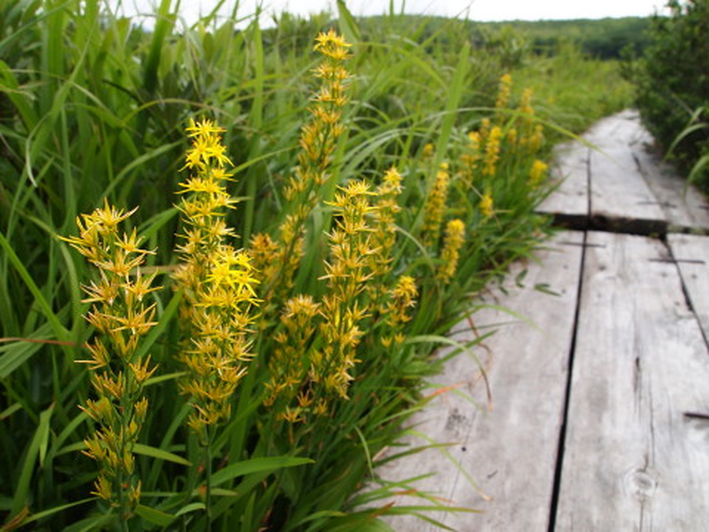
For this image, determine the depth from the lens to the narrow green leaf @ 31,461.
31.7 centimeters
